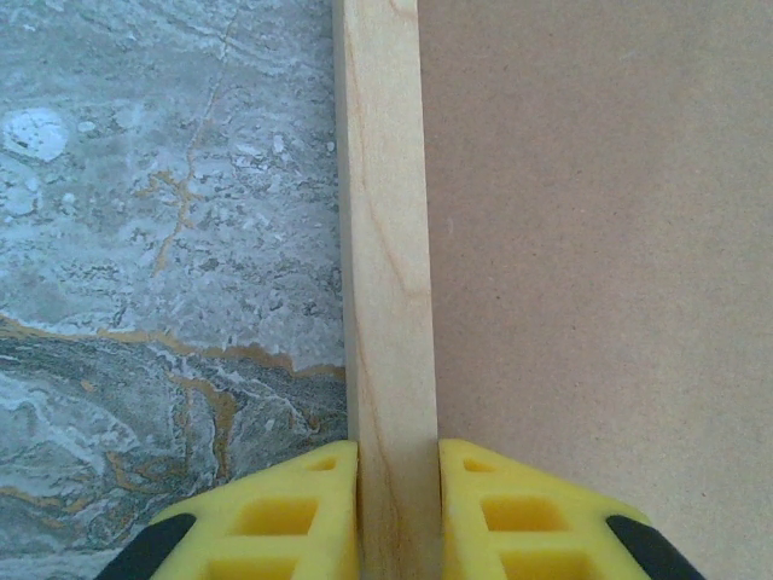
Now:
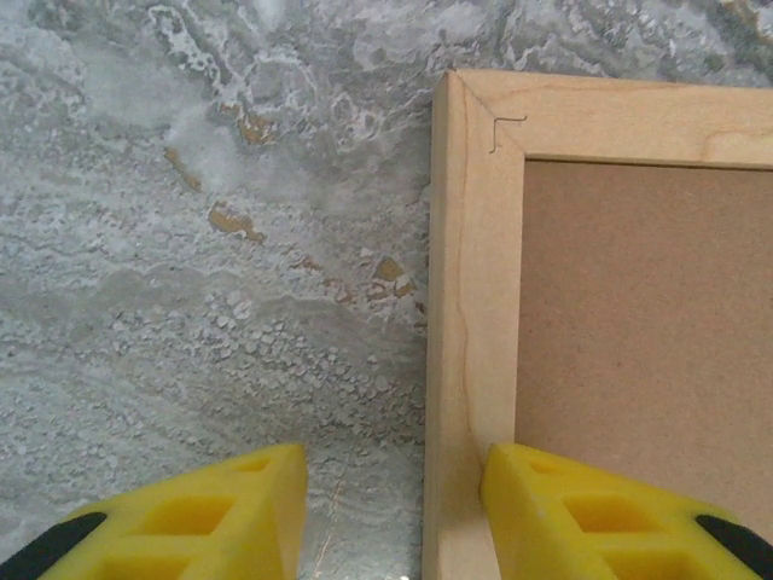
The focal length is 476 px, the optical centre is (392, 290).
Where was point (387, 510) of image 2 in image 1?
[284, 59]
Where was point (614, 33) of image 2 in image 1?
out of view
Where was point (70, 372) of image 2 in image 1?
out of view
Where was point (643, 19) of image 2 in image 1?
out of view
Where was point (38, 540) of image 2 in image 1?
on the gripper
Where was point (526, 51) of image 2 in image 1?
out of view
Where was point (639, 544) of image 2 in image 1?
on the gripper
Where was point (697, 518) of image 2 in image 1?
on the gripper
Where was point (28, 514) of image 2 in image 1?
out of view
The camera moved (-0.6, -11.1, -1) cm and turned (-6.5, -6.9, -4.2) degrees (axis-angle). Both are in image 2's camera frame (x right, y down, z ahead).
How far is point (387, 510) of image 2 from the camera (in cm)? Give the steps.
Match in image 1: (284, 59)
Lens distortion: small
Corrected for the turn = (284, 59) rotated by (6.5, 6.9, 4.2) degrees = (358, -13)
Parallax in y = -13 - 510 = -523 px
Pixels from centre = -13 - 290 = -303 px
Depth = (focal length · move down - pixels from centre · move ahead) / parallax = (476 · (-11.1) - (-303) · (-1)) / (-523) = (-5283.6 - 303) / (-523) = -5586.6 / (-523) = 10.7 cm
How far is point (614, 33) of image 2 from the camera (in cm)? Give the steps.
Match in image 1: out of view, so can't triangulate
Depth ≈ 10.5 cm
